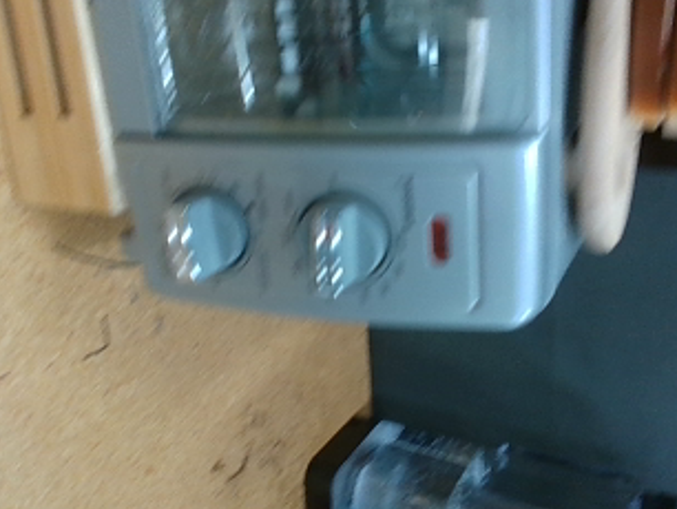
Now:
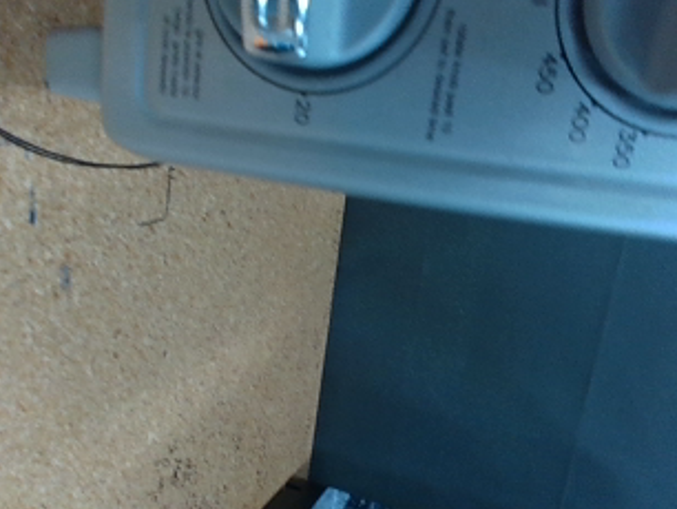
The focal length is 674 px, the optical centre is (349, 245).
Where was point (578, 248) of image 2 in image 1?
hidden
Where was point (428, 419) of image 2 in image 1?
[447, 365]
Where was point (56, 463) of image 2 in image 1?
[174, 421]
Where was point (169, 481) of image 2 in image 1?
[251, 425]
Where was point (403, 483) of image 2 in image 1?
[438, 413]
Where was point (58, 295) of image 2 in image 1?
[158, 332]
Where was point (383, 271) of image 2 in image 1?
hidden
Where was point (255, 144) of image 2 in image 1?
[203, 294]
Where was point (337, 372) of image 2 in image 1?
[379, 337]
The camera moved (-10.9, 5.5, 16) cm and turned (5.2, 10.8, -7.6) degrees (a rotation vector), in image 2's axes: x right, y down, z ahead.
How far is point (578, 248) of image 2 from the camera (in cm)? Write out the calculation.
Same point in image 1: hidden, so can't triangulate
Depth: about 44.8 cm
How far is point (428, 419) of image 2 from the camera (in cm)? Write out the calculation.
Same point in image 1: (447, 365)
Lens distortion: small
Without the rotation = (447, 365) rotated by (-5.2, -10.8, 7.6) degrees = (299, 432)
Disparity in x = 299 - 428 = -129 px
Pixels from centre = 299 - 349 = -50 px
Depth = (focal length * move right - pixels from centre * move ahead) / disparity = (674 * (-10.9) - (-50) * 16) / (-129) = (-7346.6 - (-800)) / (-129) = -6546.6 / (-129) = 50.7 cm
